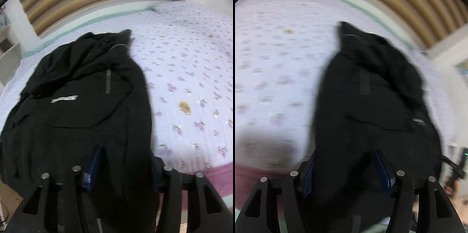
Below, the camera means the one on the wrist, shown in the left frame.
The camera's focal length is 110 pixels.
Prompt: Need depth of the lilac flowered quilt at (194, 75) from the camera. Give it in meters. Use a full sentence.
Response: The depth of the lilac flowered quilt at (194, 75) is 0.172 meters.

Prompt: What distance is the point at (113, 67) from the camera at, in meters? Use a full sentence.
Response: The camera depth at the point at (113, 67) is 0.220 meters.

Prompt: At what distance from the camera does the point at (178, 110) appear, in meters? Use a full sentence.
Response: The point at (178, 110) lies at roughly 0.146 meters from the camera.

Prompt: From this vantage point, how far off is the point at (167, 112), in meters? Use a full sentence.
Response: From the viewpoint of this photo, the point at (167, 112) is 0.150 meters away.

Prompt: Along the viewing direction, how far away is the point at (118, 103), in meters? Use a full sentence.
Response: Relative to the camera, the point at (118, 103) sits at a depth of 0.167 meters.

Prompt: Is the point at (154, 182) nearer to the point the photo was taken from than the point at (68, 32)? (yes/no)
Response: Yes.

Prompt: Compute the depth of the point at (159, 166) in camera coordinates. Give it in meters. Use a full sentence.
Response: Looking through the camera, the point at (159, 166) is about 0.081 meters away.

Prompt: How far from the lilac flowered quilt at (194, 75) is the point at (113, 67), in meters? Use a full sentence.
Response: The point at (113, 67) and the lilac flowered quilt at (194, 75) are 0.172 meters apart.

